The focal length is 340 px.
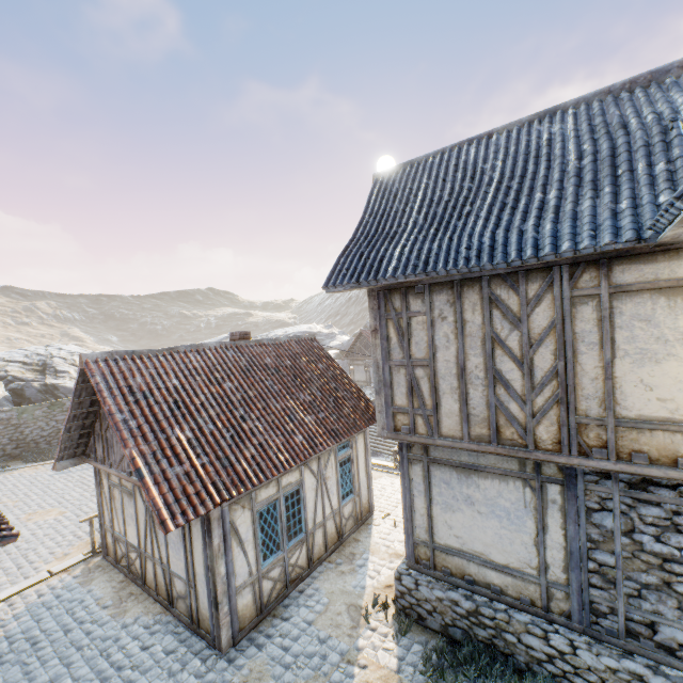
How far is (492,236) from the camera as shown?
5.30 metres

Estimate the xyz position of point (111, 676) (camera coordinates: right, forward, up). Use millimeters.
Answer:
(-4338, 6441, -6311)

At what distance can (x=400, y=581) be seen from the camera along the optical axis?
7.23 m

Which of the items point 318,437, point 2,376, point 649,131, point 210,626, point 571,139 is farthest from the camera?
point 2,376

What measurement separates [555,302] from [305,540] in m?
7.85

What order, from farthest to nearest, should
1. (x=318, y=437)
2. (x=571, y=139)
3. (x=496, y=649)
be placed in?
1. (x=318, y=437)
2. (x=496, y=649)
3. (x=571, y=139)

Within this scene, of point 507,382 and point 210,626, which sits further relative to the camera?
point 210,626

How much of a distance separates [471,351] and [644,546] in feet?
12.2

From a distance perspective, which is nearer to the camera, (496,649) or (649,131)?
(649,131)

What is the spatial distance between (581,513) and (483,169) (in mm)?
6281

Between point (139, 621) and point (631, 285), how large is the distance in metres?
11.3

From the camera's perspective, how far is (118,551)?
9.41m

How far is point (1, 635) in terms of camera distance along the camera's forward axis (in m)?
7.55

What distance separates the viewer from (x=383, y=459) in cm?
2430

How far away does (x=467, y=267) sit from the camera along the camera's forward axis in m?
5.11

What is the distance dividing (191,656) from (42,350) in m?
35.8

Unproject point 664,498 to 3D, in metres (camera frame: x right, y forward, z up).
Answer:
(4.56, 4.83, -2.23)

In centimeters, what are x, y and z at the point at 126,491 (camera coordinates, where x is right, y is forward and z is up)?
(-551, 876, -385)

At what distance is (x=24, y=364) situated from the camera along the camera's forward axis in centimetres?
2834

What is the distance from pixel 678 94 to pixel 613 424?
5.06 meters

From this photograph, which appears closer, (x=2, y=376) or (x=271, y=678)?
(x=271, y=678)

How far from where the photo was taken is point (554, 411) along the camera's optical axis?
16.6ft

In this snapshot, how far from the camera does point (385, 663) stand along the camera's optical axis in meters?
6.30
